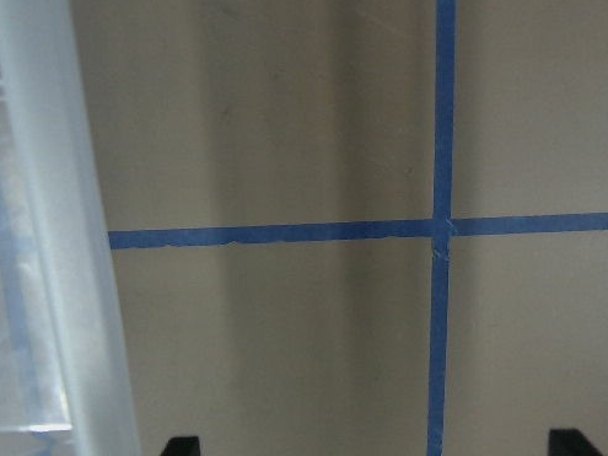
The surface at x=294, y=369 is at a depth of 33.5 cm.
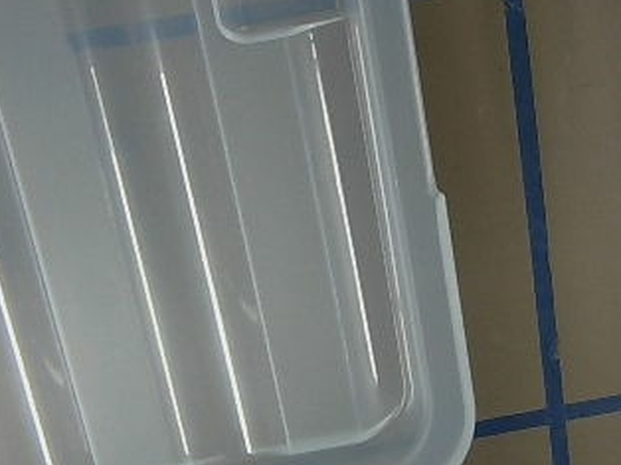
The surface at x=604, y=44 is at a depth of 45.0 cm.
